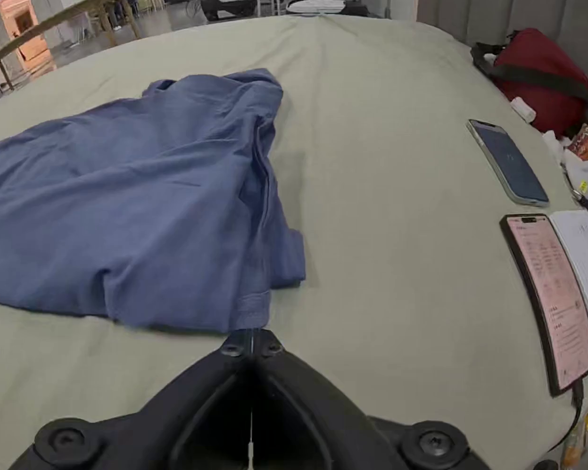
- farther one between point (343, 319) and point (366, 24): Point (366, 24)
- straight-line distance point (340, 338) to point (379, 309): 3 cm
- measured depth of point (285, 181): 23 cm
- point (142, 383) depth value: 13 cm
